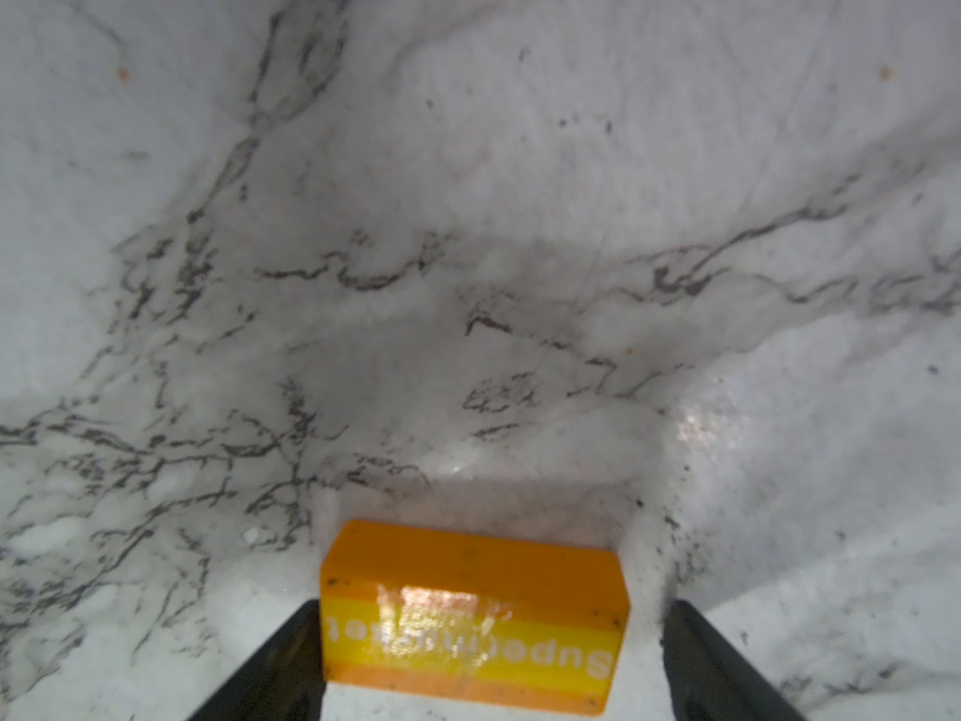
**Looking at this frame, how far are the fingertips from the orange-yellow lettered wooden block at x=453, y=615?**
About 1.8 centimetres

